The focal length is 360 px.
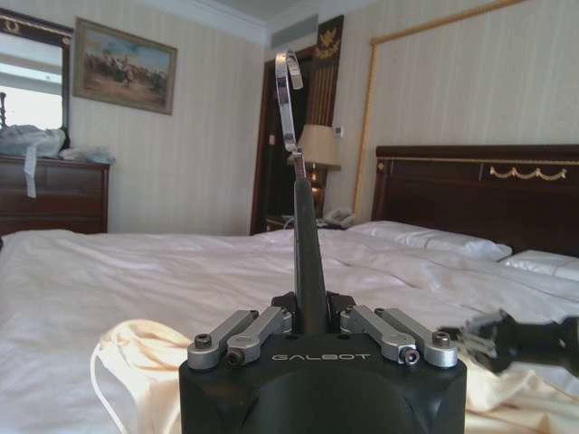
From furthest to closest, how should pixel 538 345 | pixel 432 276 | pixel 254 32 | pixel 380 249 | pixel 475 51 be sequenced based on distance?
pixel 254 32, pixel 475 51, pixel 380 249, pixel 432 276, pixel 538 345

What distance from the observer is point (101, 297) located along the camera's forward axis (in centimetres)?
78.1

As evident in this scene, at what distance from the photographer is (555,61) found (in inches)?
69.47

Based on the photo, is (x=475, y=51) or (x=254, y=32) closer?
(x=475, y=51)

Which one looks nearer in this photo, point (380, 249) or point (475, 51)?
point (380, 249)

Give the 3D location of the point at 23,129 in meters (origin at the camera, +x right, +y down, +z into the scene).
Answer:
(-1.882, -0.650, 2.483)

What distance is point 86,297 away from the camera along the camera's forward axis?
0.770m

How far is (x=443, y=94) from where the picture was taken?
2229 millimetres

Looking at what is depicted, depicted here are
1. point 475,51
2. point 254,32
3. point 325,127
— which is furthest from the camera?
point 254,32

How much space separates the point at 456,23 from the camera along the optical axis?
216.7cm

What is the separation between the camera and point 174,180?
11.519 ft

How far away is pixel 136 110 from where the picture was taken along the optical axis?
10.486ft

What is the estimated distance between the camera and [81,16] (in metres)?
2.841

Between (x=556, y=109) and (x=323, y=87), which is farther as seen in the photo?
(x=323, y=87)

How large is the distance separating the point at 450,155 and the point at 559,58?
2.205 ft

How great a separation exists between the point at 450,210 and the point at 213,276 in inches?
64.21

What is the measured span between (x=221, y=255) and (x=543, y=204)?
1589 mm

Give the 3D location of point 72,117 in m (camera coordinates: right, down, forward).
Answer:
(-1.806, -0.860, 2.917)

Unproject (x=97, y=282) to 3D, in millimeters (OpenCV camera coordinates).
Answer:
(-483, 151, 881)

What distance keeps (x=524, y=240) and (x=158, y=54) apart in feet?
10.567

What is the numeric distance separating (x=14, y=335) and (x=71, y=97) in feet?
9.567

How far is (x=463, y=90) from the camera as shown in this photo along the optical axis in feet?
6.987

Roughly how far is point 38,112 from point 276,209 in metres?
2.327
